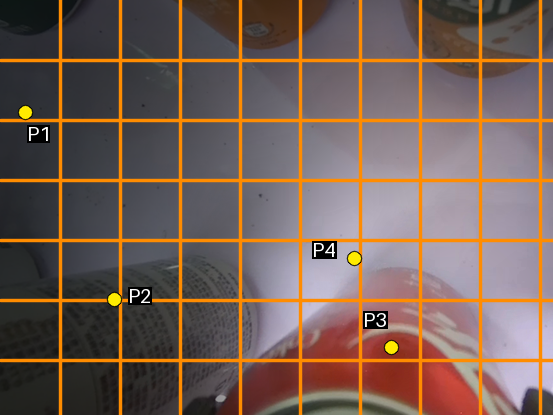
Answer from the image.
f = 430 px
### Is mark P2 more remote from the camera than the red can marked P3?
Yes

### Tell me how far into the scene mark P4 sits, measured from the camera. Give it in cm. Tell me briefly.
From the lens, mark P4 is about 18.3 cm away.

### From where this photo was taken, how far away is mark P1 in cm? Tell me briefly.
From the viewpoint of this photo, mark P1 is 25.5 cm away.

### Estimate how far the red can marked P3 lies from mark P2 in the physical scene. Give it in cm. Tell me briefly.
Mark P2 and the red can marked P3 are 9.0 cm apart.

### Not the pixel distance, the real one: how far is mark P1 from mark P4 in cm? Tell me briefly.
The segment joining mark P1 and mark P4 has a length of 18.9 cm.

